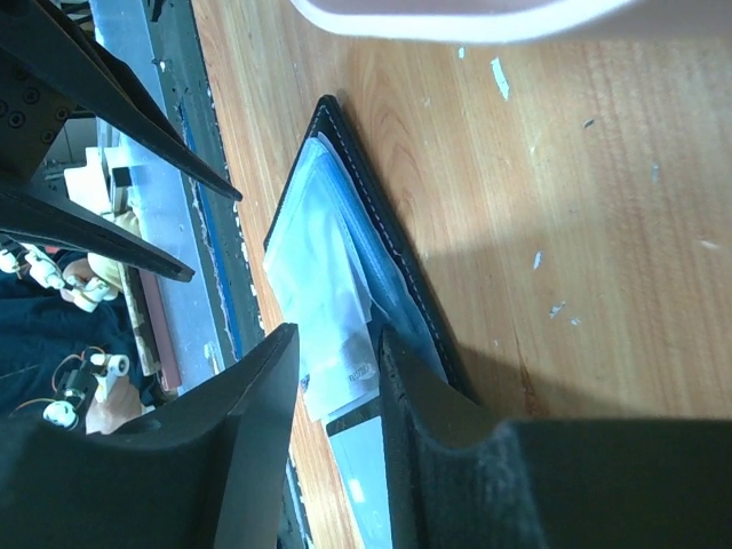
Input: I need to know which of the surface at (638, 309) and the surface at (41, 495) is farther from the camera. Tell me briefly.
Output: That's the surface at (638, 309).
Input: Between the surface at (272, 222) and the surface at (54, 366), what's the distance? Tell me briefly.
Output: It comes to 39.2 inches.
Input: Please compute the straight-line distance between the surface at (41, 495) and the surface at (638, 309). Tell me briefly.
Output: The distance is about 3.4 inches.
Input: How far does the camera sit from the surface at (54, 366)? Tell me briefly.
Output: Roughly 38.8 inches from the viewpoint.
Input: Need depth of the surface at (253, 361) from the camera. Tell me briefly.
Output: Approximately 4.3 inches.
Input: From where this photo was taken, how far away is the surface at (79, 71)? Tell me briefly.
Output: Close to 5.4 inches.
